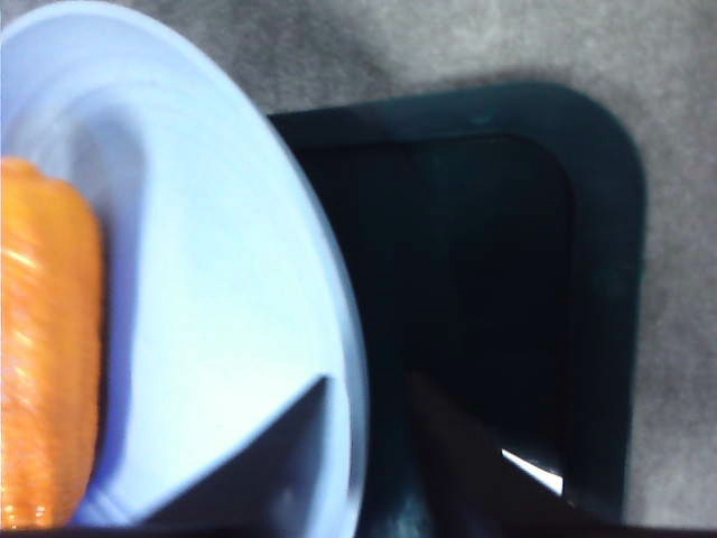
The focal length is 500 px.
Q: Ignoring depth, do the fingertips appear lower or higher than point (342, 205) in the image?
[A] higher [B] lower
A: B
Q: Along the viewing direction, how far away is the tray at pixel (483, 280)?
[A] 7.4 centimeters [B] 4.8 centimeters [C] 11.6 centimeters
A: C
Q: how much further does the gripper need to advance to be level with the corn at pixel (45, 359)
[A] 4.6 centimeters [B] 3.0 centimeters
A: B
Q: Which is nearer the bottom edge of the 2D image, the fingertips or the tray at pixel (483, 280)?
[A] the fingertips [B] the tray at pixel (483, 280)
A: A
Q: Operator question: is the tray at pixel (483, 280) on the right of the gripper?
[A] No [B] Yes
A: B
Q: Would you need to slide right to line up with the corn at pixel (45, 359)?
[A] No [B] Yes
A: A
